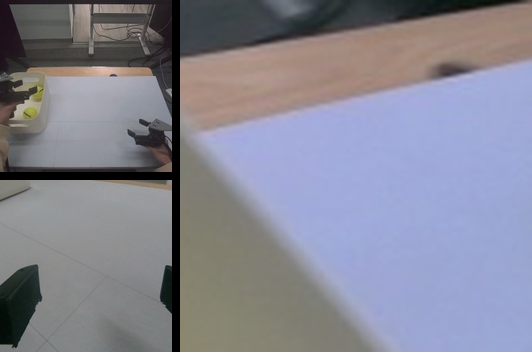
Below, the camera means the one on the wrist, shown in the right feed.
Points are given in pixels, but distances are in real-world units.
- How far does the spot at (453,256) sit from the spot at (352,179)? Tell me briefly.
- Just about 7.4 cm.
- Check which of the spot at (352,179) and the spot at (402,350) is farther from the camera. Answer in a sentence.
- The spot at (352,179) sits farther back.
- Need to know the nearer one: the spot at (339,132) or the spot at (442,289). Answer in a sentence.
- That's the spot at (442,289).
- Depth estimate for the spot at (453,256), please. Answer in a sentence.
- It's roughly 40.3 cm from the lens.
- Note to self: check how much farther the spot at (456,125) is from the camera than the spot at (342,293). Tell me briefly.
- 14.6 cm.
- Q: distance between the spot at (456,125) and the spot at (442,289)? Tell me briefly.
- 15.6 cm or so.
